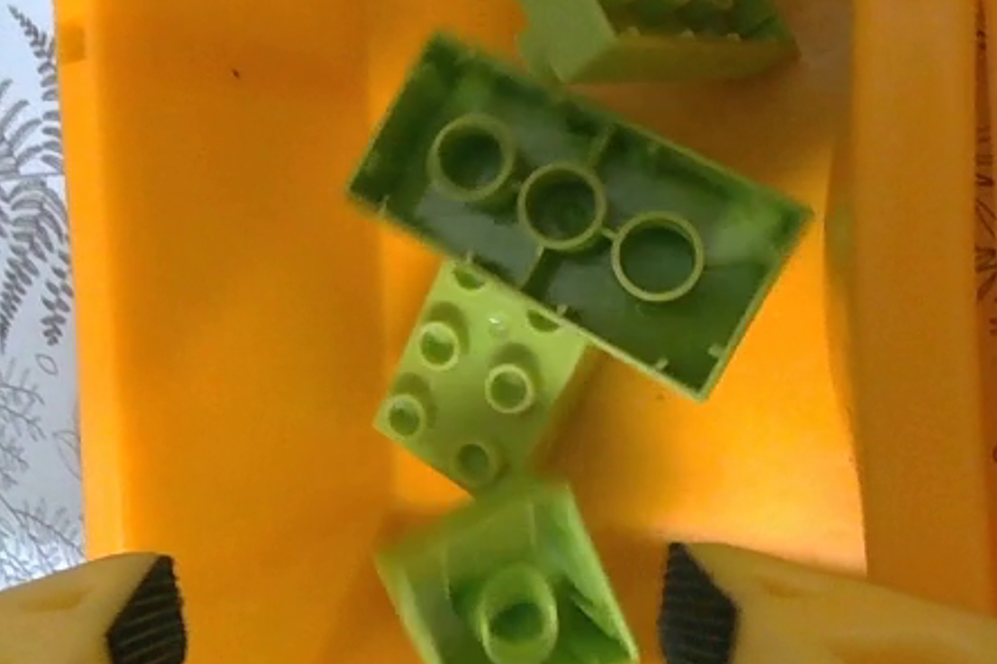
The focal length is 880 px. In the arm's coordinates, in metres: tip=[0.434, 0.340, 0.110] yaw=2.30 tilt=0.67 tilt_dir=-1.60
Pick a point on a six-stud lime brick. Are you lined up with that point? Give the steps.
Six-stud lime brick: pixel (490, 373)
Going straight down, the gripper lands at: (645, 436)
Offset right in the image: about -0.021 m
Offset up in the image: about 0.014 m
Image right, in the arm's axes = (cos(yaw), sin(yaw)) = (cos(2.30), sin(2.30)) = (-0.666, 0.746)
Image up, in the arm's axes = (-sin(yaw), cos(yaw)) = (-0.746, -0.666)
Move = offset right * image right + offset up * image up = -0.021 * (-0.666, 0.746) + 0.014 * (-0.746, -0.666) = (0.004, -0.025) m
Goal = tip + move = (0.434, 0.340) + (0.004, -0.025) = (0.438, 0.315) m
Distance to move = sqrt(0.004^2 + (-0.025)^2) = 0.025 m
Lined up (within 0.02 m)? 0.025 >= 0.02, so no
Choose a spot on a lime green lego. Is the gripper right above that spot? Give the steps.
Lime green lego: pixel (501, 593)
Going straight down, the gripper lands at: (645, 436)
Offset right in the image: about -0.013 m
Offset up in the image: about -0.019 m
Image right, in the arm's axes = (cos(yaw), sin(yaw)) = (cos(2.30), sin(2.30)) = (-0.666, 0.746)
Image up, in the arm's axes = (-sin(yaw), cos(yaw)) = (-0.746, -0.666)
Move = offset right * image right + offset up * image up = -0.013 * (-0.666, 0.746) + (-0.019) * (-0.746, -0.666) = (0.023, 0.003) m
Goal = tip + move = (0.434, 0.340) + (0.023, 0.003) = (0.457, 0.343) m
Distance to move = sqrt(0.023^2 + 0.003^2) = 0.023 m
Lined up (within 0.02 m)? 0.023 >= 0.02, so no
